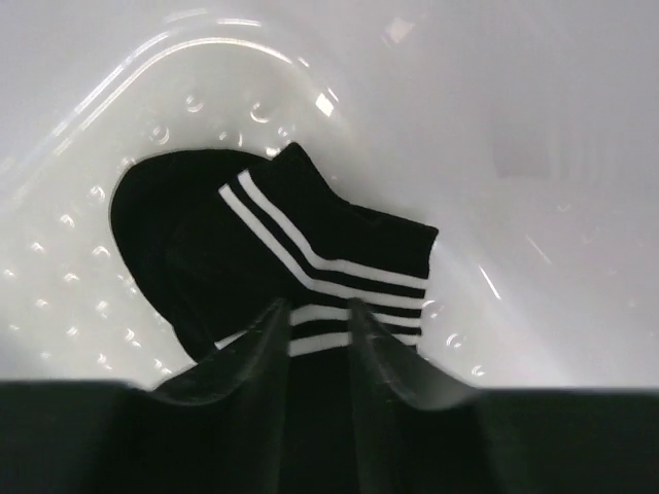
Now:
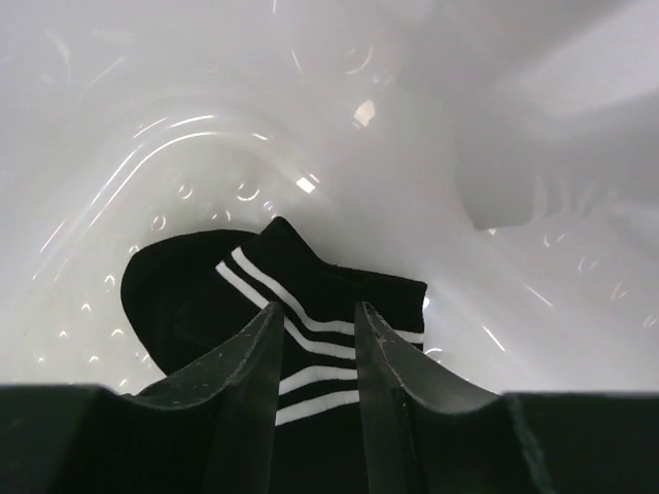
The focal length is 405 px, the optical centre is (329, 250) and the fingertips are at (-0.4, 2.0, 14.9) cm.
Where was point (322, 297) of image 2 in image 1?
[330, 234]
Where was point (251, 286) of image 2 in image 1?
[256, 216]
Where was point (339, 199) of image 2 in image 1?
[361, 129]
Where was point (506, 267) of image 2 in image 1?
[517, 218]
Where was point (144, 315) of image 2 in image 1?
[133, 235]
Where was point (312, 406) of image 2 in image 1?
[309, 344]
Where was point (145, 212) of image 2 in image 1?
[145, 121]
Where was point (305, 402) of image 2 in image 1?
[302, 340]
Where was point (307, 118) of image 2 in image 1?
[339, 36]
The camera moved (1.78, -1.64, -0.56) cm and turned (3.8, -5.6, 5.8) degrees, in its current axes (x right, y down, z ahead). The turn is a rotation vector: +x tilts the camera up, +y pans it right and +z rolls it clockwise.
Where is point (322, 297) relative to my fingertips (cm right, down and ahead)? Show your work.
Same point in image 1: (330, 234)
Lens distortion: small
Without the rotation = (330, 234) rotated by (-3.8, 5.6, -5.8) degrees = (369, 259)
Disparity in x = 369 - 322 = 47 px
Pixels from centre = 369 - 329 = 40 px
Depth = (focal length · move right - pixels from centre · move ahead) / disparity = (405 · 1.78 - 40 · (-0.56)) / 47 = (720.9 - (-22.4)) / 47 = 743.3 / 47 = 15.8 cm
Right of the camera = (x - centre x) · depth / focal length = (322 - 329) · 15.8 / 405 = -0.3 cm
Down from the camera = (y - centre y) · depth / focal length = (297 - 250) · 15.8 / 405 = 1.8 cm
From the fingertips = (right, down, depth) - fingertips = (-0.3, 1.8, 15.8) - (-0.4, 2.0, 14.9) = (0.1, -0.2, 0.9) cm
Is that point where the fingertips would close? maybe
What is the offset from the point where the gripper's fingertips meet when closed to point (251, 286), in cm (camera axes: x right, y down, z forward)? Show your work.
Same point in image 1: (256, 216)
Lens distortion: small
Without the rotation = (256, 216) rotated by (-3.8, 5.6, -5.8) degrees = (295, 249)
Disparity in x = 295 - 251 = 44 px
Pixels from centre = 295 - 329 = -34 px
Depth = (focal length · move right - pixels from centre · move ahead) / disparity = (405 · 1.78 - (-34) · (-0.56)) / 44 = (720.9 - 19.04) / 44 = 701.86 / 44 = 16.0 cm
Right of the camera = (x - centre x) · depth / focal length = (251 - 329) · 16.0 / 405 = -3.1 cm
Down from the camera = (y - centre y) · depth / focal length = (286 - 250) · 16.0 / 405 = 1.4 cm
From the fingertips = (right, down, depth) - fingertips = (-3.1, 1.4, 16.0) - (-0.4, 2.0, 14.9) = (-2.7, -0.6, 1.1) cm
Is that point where the fingertips would close? maybe
